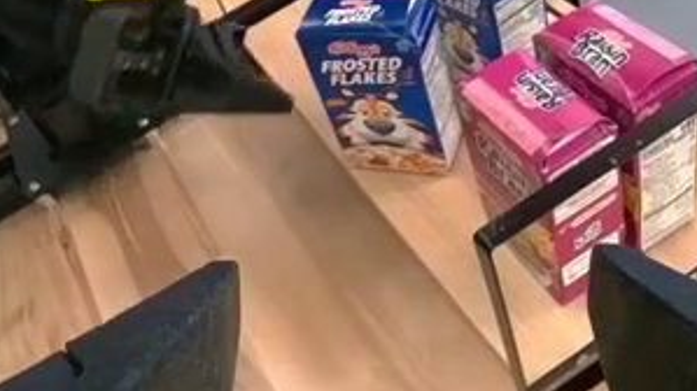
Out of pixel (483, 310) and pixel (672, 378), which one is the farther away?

pixel (483, 310)

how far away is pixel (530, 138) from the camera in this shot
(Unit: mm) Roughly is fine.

333 mm

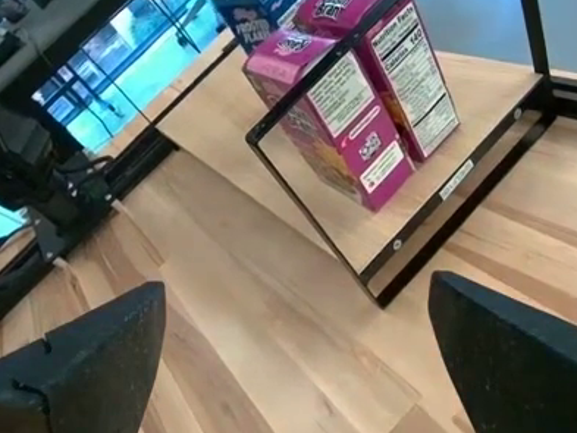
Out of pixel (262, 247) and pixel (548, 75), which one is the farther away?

pixel (262, 247)

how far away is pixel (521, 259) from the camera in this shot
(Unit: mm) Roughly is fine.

326 mm

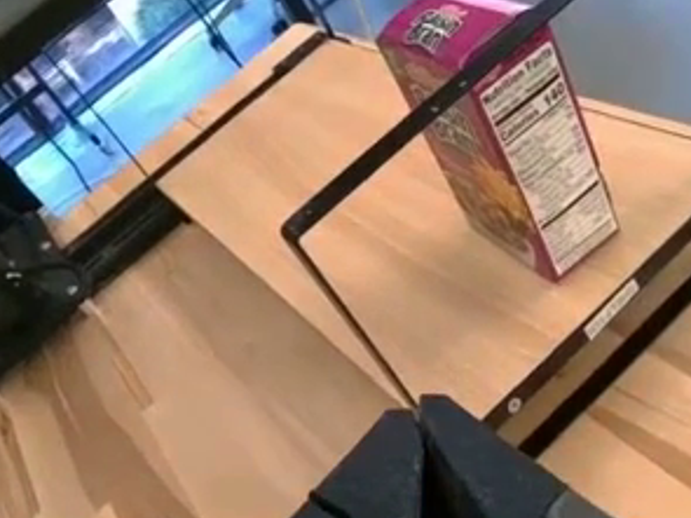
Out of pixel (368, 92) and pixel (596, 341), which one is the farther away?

pixel (368, 92)

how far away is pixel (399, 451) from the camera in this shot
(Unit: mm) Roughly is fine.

85 mm

